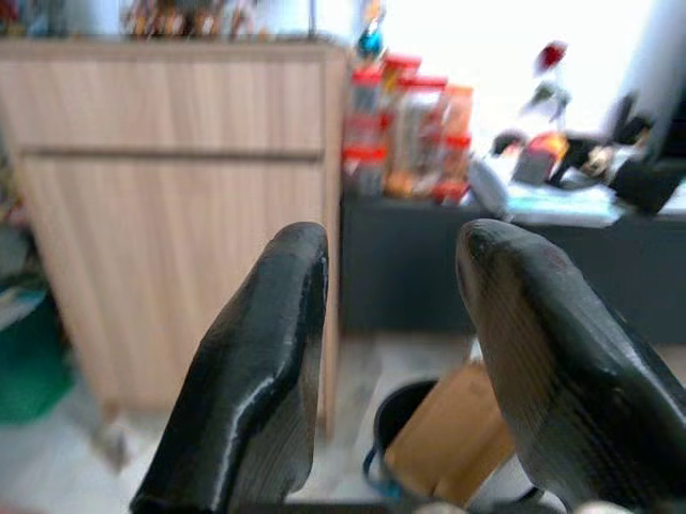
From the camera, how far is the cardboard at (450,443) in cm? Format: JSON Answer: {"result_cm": 84.2}
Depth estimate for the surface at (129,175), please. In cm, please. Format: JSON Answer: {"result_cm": 76.6}
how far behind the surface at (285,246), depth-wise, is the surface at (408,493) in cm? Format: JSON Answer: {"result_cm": 62.7}
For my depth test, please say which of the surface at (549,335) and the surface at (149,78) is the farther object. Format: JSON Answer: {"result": "surface at (149,78)"}
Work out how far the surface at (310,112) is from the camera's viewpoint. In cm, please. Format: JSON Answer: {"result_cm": 69.6}
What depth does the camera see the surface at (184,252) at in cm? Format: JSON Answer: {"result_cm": 83.2}
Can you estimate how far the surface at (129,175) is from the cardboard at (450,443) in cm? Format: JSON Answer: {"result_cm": 78.5}
